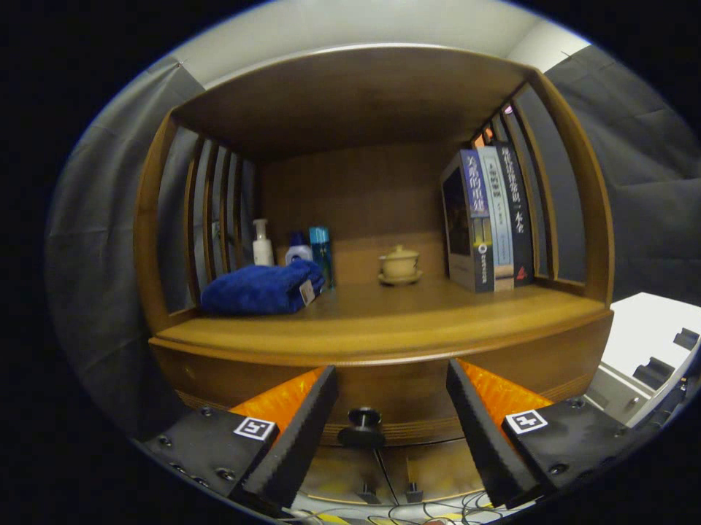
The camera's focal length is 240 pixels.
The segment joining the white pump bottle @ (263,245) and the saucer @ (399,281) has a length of 13.8 in.
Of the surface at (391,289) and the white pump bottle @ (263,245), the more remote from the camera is the white pump bottle @ (263,245).
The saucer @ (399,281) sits 18.1 in from the camera.
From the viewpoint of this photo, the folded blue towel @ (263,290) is 14.1 in away.
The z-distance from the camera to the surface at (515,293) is 11.0 in.
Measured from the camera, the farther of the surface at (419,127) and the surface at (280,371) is the surface at (419,127).
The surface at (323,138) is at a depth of 21.7 in.
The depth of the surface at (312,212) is 23.5 in.
